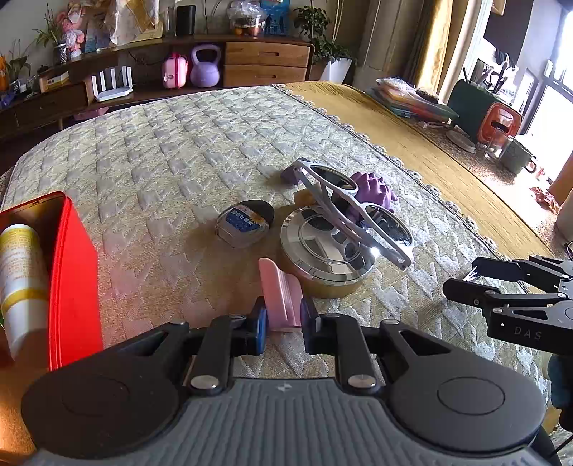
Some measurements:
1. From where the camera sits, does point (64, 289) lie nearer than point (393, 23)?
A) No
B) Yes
B
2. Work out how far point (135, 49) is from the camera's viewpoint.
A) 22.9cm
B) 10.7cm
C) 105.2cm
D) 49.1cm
C
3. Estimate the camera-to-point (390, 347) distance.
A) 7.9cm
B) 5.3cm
A
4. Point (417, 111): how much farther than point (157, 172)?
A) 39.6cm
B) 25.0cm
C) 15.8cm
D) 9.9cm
B
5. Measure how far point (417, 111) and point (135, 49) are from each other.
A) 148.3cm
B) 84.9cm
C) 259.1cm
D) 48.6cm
A
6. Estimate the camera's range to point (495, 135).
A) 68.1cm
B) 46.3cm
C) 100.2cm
B
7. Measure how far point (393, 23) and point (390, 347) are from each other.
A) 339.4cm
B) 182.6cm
B
